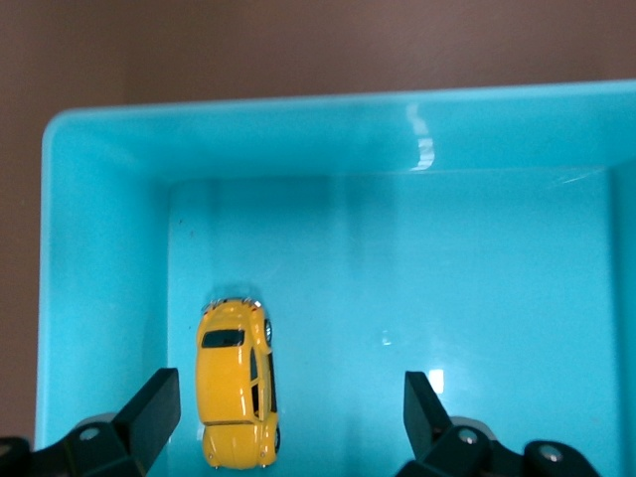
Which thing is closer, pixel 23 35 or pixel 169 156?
pixel 169 156

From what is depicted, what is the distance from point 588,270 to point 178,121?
261 millimetres

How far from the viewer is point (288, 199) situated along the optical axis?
267mm

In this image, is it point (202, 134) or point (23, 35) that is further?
point (23, 35)

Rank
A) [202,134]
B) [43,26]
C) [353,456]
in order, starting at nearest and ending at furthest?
[202,134] < [353,456] < [43,26]

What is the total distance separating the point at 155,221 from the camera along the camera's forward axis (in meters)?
0.256

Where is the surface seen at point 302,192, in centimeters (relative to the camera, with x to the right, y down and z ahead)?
(-1.2, -3.3, 26.7)

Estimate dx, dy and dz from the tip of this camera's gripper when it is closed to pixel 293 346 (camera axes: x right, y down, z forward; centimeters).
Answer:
(-0.7, 1.3, 9.9)

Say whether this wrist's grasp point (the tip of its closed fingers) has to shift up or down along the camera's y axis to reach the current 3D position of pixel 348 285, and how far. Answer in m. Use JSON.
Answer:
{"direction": "up", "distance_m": 0.029}

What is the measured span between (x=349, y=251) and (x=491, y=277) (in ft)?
0.310

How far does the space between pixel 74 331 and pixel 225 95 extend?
181mm

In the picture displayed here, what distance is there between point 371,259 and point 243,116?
0.127 metres

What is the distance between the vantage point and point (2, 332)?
28.3 centimetres

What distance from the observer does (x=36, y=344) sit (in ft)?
0.918

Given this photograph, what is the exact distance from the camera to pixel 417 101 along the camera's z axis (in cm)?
17.0

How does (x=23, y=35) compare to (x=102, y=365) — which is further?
(x=23, y=35)

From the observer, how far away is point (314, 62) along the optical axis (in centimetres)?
27.1

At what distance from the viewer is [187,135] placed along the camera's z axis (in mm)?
202

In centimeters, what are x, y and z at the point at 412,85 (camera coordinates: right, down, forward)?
(6.3, -10.6, 26.3)

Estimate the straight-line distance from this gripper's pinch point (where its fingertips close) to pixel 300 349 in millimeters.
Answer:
99

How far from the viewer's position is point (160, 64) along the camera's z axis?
0.282m

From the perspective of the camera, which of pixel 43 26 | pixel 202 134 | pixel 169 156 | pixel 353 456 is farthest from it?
pixel 43 26

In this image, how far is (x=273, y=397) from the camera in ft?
0.842

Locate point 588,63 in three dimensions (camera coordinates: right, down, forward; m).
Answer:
(0.178, -0.117, 0.252)

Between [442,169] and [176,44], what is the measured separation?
8.39 inches

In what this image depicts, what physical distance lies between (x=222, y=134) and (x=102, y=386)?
15.0 centimetres

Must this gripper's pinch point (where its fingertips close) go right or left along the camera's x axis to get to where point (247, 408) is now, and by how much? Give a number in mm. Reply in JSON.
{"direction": "left", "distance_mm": 33}
